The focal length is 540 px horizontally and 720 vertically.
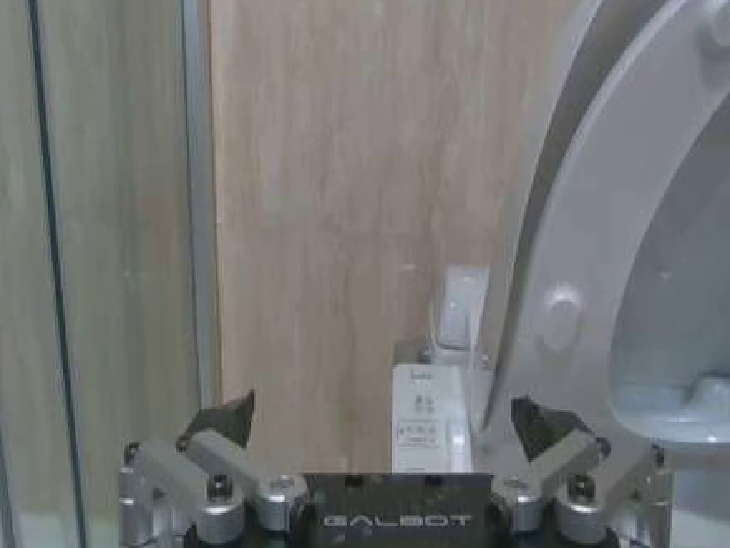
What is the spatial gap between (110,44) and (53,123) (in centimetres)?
15.6

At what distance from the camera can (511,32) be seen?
827 millimetres

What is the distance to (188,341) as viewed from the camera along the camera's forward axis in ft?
2.909

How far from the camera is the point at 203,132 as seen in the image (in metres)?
0.828

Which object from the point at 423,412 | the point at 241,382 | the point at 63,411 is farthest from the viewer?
the point at 241,382

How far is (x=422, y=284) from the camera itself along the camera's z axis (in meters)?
0.904

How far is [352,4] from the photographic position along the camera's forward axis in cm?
83.4

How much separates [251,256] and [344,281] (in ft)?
0.522

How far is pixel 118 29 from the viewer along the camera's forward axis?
626 mm

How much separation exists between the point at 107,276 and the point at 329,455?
49.2 centimetres

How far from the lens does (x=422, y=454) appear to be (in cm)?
57.7

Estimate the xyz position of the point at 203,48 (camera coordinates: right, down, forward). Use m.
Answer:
(-0.248, -0.259, 0.811)

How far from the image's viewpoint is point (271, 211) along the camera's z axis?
89.2 centimetres

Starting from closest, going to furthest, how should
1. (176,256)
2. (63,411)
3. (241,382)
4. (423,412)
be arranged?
(63,411) → (423,412) → (176,256) → (241,382)

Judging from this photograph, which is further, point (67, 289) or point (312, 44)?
point (312, 44)

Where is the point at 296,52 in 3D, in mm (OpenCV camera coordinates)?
(-111, -267, 850)

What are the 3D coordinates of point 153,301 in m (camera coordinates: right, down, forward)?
(-0.296, 0.027, 0.750)

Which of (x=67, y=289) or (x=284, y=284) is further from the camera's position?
(x=284, y=284)

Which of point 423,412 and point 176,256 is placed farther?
point 176,256

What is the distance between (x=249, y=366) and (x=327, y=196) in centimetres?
25.9

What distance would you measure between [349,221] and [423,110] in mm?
181

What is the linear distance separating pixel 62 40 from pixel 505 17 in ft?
2.013

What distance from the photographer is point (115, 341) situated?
628 mm
